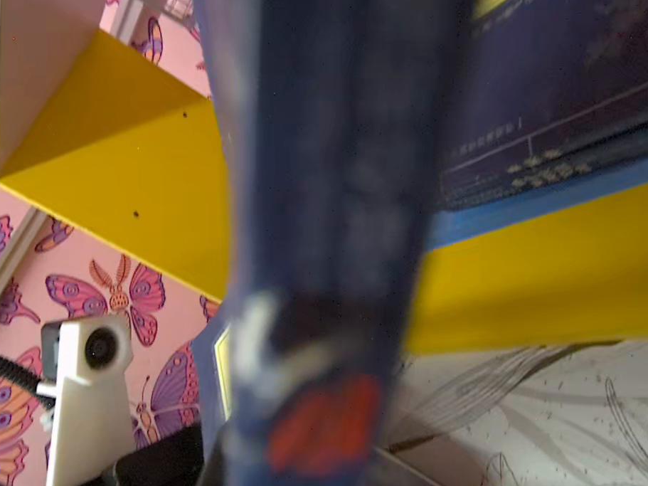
(1) Tell me the depth offset from the spot at <35, 100> to the spot at <133, 279>.
1: 0.067 meters
2: 0.460 meters
3: 0.127 meters
4: 0.242 meters
Solution: 2
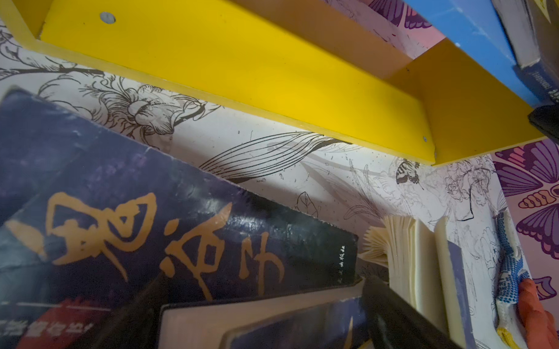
(2) Tell me the depth offset from the spot at <29, 149> to the spot at <312, 103>.
1: 0.171 meters
2: 0.251 meters
Solution: 1
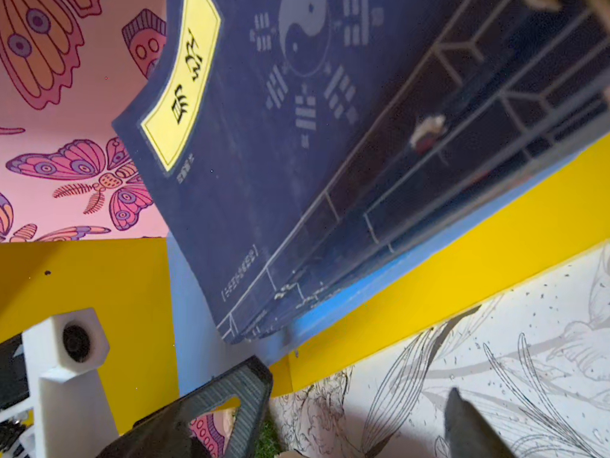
(3) Tell me the depth offset from the spot at <389, 265> to the spot at <188, 254>.
1: 0.093 meters
2: 0.056 meters
Solution: 2
